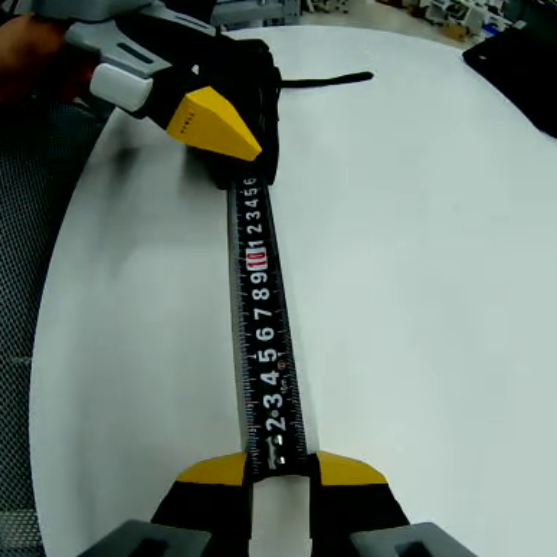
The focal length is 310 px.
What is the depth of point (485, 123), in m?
0.224
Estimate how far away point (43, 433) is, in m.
0.125
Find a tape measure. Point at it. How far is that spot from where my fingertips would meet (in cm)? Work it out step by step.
Where the fingertips would meet: at (290, 440), depth ≈ 12.5 cm
Tape measure: at (265, 360), depth ≈ 12.6 cm
Forward = object depth - fingertip depth = 12.6 - 12.5 = 0.1 cm
Right of the fingertips ≈ -1.1 cm
Down from the fingertips ≈ -3.7 cm
Total distance = sqrt(forward^2 + right^2 + down^2) = sqrt(0.1^2 + (-1.1)^2 + (-3.7)^2) = 3.9 cm
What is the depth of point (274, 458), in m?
0.104
